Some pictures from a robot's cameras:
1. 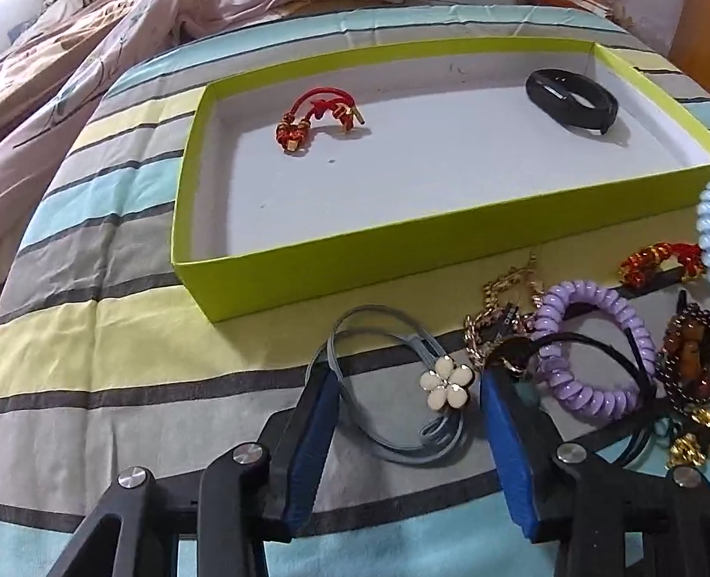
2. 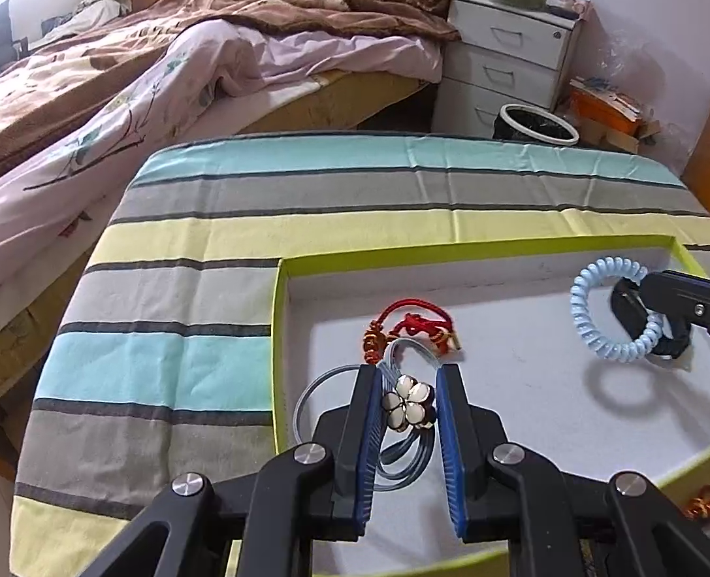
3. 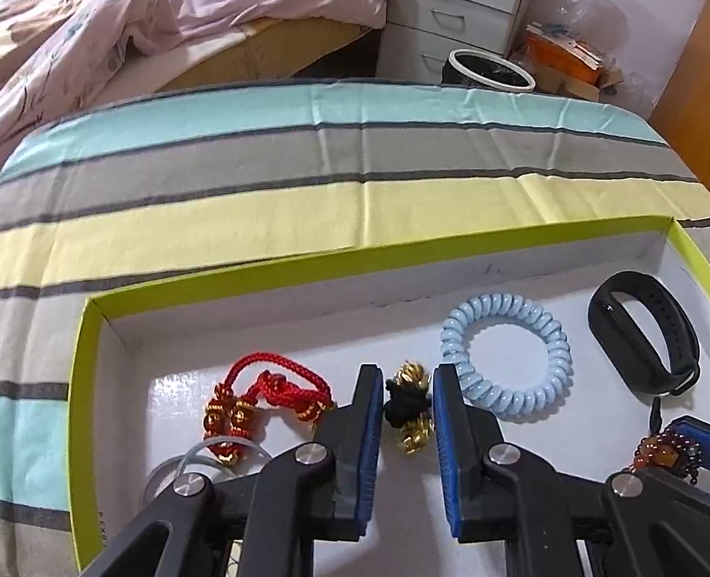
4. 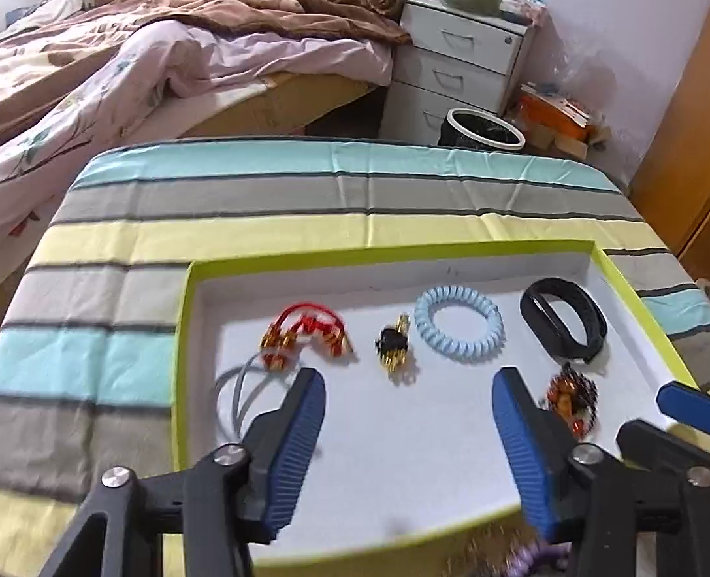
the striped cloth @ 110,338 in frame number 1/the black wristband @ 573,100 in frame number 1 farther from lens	the black wristband
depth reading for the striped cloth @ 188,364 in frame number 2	192 mm
